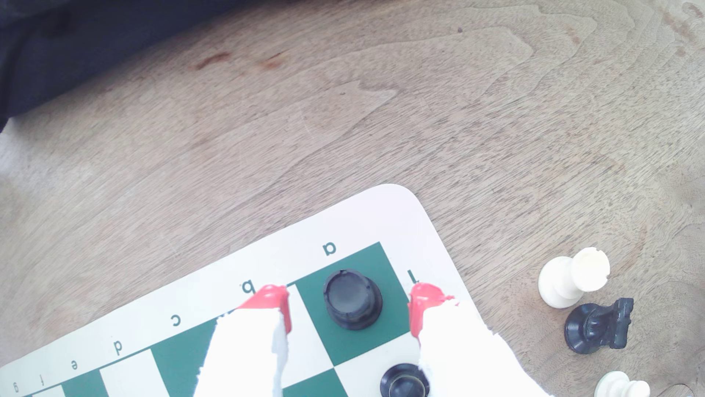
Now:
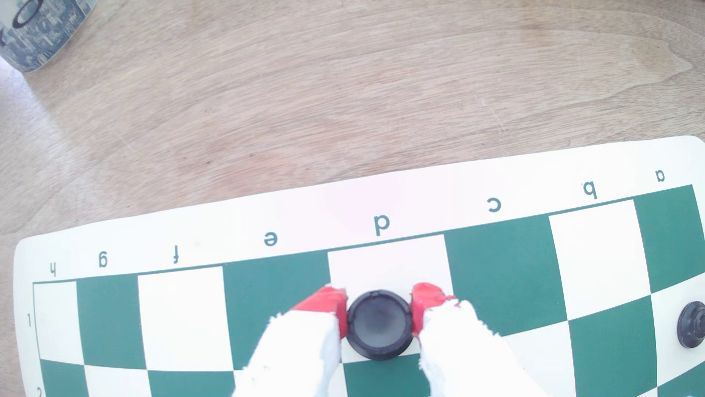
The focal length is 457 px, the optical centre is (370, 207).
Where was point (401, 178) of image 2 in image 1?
[121, 312]
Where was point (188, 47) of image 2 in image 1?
[14, 233]
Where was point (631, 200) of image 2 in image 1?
[293, 285]
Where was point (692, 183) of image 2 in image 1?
[380, 240]
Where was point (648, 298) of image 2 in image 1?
[331, 371]
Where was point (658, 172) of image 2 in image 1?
[326, 245]
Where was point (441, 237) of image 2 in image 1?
[149, 352]
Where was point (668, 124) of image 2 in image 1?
[345, 185]
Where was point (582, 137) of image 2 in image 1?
[241, 239]
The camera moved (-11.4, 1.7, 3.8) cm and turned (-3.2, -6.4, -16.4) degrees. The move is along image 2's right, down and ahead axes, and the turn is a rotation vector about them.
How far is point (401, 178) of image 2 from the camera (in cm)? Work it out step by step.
In image 1: (121, 312)
Lens distortion: too large to triangulate
Estimated depth ≈ 15.2 cm
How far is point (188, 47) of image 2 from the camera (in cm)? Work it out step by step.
In image 1: (14, 233)
Lens distortion: too large to triangulate
Estimated depth ≈ 17.9 cm
